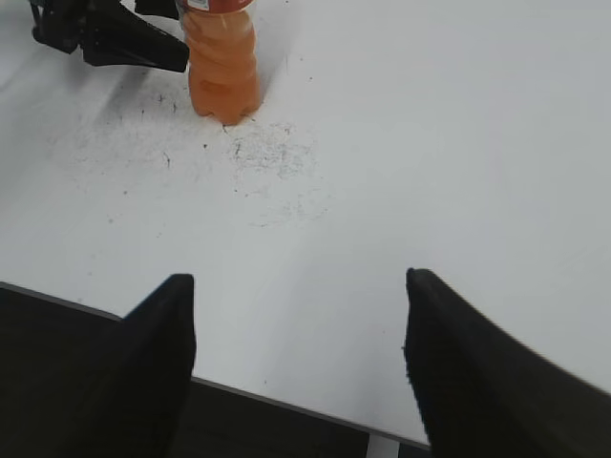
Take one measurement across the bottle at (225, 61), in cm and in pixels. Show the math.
Actual span ~ 5.2 cm
Edges: (189, 64), (256, 59)
Span in the image = sqrt((256 - 189)**2 + (64 - 59)**2) = 67 px
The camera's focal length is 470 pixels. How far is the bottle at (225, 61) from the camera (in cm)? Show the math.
Depth = focal length * actual span / span in the image = 470 * 5.2 / 67 = 36.5 cm
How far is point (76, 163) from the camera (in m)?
0.391
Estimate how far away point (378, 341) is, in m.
0.328
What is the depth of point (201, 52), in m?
0.339
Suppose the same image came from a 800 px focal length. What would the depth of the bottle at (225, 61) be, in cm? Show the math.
Depth = focal length * actual span / span in the image = 800 * 5.2 / 67 = 62.1 cm
